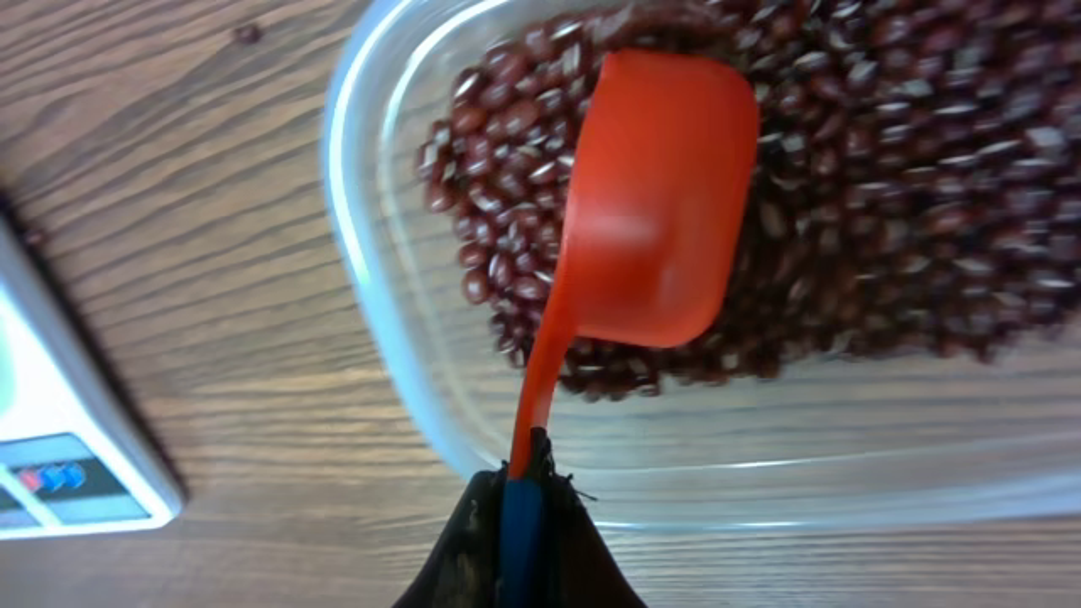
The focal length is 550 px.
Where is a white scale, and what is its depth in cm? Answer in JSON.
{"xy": [88, 483], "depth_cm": 24.7}
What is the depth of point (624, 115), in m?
0.10
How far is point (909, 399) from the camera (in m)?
0.17
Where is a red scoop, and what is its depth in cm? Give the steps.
Position in the image: (669, 127)
Opposite edges: (559, 257), (724, 295)
Size in pixels = sqrt((724 - 559)^2 + (295 - 257)^2) = 169 px
Actual size: about 3.1 cm
Depth = focal length * actual size / size in pixels = 550 * 3.1 / 169 = 10.1 cm
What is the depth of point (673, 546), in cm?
21.2
